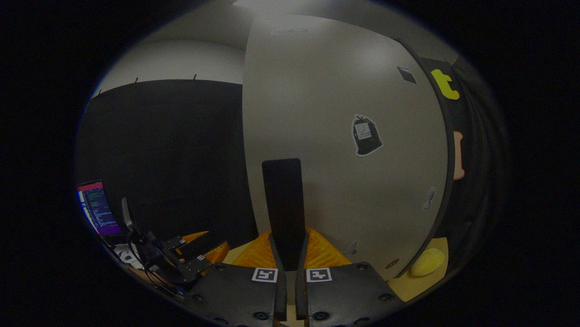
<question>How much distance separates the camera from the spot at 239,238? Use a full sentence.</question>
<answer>Along the camera's viewing axis, the spot at 239,238 is 102.0 cm out.</answer>
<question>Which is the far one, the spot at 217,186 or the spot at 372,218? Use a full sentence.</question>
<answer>Between the spot at 217,186 and the spot at 372,218, the one lying at greater depth is the spot at 217,186.</answer>
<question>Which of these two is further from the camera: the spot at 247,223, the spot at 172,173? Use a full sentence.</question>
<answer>Out of the spot at 247,223 and the spot at 172,173, the one further from the camera is the spot at 247,223.</answer>
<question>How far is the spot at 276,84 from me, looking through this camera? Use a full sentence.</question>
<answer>The camera is separated from the spot at 276,84 by 19.4 cm.</answer>
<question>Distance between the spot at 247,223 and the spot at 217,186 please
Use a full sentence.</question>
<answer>The direct distance between the spot at 247,223 and the spot at 217,186 works out to 43.1 cm.</answer>
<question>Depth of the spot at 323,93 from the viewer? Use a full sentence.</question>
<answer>The range from the camera to the spot at 323,93 is 17.4 cm.</answer>
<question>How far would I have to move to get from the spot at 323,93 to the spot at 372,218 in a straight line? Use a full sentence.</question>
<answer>The straight-line distance between the spot at 323,93 and the spot at 372,218 is 20.4 cm.</answer>
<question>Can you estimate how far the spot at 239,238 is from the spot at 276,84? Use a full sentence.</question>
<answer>The direct distance between the spot at 276,84 and the spot at 239,238 works out to 123.9 cm.</answer>
